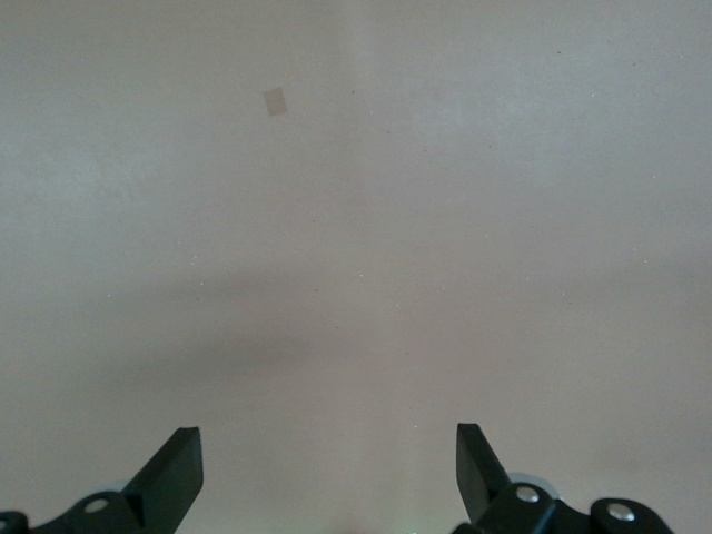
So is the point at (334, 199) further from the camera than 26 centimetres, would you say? yes
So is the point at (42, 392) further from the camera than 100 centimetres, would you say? no
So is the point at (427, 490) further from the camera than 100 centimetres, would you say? no
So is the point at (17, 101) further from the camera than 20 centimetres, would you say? yes
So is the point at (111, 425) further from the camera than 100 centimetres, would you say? no
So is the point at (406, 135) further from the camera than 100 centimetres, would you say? no
